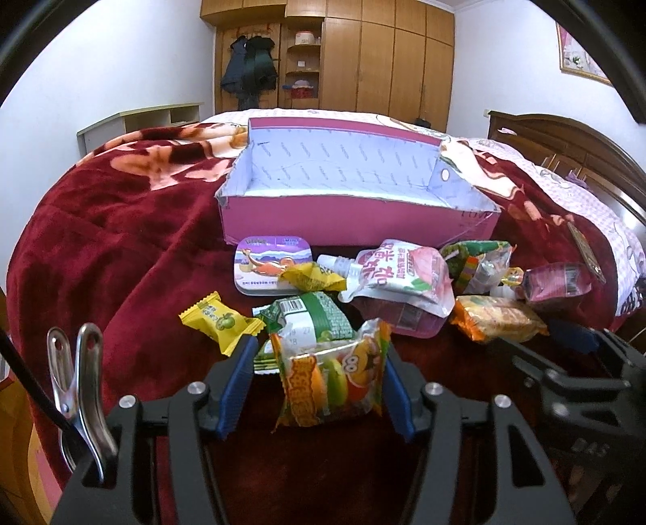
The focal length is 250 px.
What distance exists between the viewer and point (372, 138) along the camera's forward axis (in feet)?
0.968

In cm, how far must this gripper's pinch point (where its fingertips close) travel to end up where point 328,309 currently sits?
1.9

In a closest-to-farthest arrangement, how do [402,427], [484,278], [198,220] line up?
1. [402,427]
2. [484,278]
3. [198,220]

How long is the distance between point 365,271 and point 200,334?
0.117m

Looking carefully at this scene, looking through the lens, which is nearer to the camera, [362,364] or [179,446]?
[179,446]

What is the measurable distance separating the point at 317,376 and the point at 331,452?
42 millimetres

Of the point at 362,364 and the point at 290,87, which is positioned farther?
the point at 290,87

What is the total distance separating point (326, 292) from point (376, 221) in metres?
0.081

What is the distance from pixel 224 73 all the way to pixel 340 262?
367.5 centimetres

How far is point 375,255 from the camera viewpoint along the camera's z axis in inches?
6.86

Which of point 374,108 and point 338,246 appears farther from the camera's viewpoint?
point 374,108

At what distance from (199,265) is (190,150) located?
329 mm

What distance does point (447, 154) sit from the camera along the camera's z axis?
2.105 ft

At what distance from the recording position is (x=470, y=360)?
13.4 cm

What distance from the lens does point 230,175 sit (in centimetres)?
21.0

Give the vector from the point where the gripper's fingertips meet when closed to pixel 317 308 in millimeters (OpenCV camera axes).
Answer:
(4, -17, 4)

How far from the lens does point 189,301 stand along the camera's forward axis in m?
0.160

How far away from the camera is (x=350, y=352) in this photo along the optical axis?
9.9cm

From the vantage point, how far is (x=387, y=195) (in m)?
0.312

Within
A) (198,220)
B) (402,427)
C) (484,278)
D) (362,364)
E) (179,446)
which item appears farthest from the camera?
(198,220)

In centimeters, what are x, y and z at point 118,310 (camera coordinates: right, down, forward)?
(-14.1, 2.5, 13.9)

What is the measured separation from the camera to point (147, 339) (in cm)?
12.9

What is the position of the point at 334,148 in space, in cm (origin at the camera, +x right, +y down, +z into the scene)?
(3.0, -17.5, 30.5)

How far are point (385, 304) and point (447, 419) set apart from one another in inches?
4.00

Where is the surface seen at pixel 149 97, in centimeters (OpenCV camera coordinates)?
(-136.2, -150.1, 132.3)

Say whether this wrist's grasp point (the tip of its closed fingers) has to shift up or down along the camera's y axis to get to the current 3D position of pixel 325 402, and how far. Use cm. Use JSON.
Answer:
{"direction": "down", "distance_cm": 2.1}

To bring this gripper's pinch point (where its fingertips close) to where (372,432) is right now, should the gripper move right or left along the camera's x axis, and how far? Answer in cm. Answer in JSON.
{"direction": "right", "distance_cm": 3.0}
